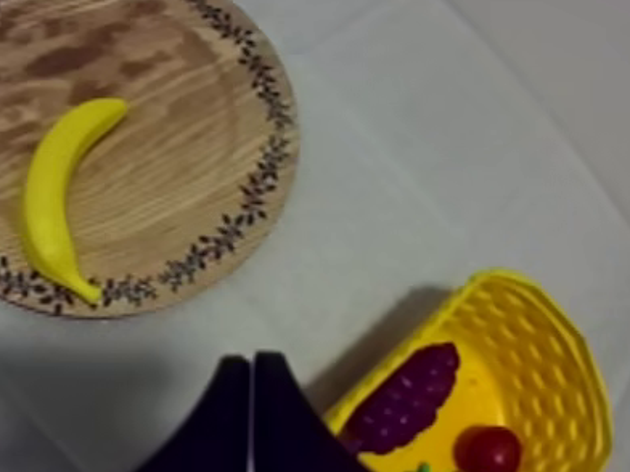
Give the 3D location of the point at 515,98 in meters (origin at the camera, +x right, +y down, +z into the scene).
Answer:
(0.203, -0.138, 0.597)

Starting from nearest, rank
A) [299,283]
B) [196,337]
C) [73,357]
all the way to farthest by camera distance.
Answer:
[73,357], [196,337], [299,283]

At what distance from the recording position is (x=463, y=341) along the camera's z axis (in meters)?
0.479

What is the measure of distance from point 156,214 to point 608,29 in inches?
17.35

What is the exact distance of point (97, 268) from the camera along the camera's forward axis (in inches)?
15.21

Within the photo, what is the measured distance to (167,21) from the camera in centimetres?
46.9

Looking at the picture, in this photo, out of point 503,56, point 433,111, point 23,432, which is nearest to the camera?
point 23,432

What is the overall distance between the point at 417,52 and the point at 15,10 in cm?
35.7

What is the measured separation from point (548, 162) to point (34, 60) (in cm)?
47.6

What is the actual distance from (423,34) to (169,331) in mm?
370

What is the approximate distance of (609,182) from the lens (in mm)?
609

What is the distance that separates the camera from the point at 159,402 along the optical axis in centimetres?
38.6

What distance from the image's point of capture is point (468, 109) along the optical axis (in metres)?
0.566

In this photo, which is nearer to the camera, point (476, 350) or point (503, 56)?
point (476, 350)

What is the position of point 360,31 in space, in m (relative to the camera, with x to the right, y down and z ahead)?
(0.043, -0.186, 0.546)

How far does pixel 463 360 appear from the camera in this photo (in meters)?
0.482

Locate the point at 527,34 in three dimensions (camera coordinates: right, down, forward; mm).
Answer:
(216, -201, 578)

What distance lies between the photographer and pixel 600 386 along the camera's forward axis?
40.3 cm

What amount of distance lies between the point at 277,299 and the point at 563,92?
373 millimetres

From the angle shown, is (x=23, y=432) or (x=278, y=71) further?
(x=278, y=71)

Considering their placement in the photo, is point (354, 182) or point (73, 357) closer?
point (73, 357)

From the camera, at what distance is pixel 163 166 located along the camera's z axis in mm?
432

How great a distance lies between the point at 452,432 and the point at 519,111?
1.057ft
